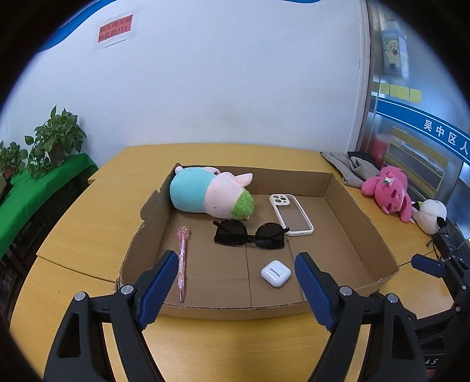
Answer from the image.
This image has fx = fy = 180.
Would the white earbud case at (275, 273) fit inside a box that only just holds the blue-pink-green plush at (206, 194)?
Answer: yes
A mislabeled point sits on the blue-pink-green plush at (206, 194) although it was supposed to mark the pink plush at (388, 188). Is the mistake an offset to the right or left?
Answer: left
Would 'it's to the right of the blue-pink-green plush at (206, 194)' be a correct hint for locating the pink plush at (388, 188) in this photo?
Answer: yes
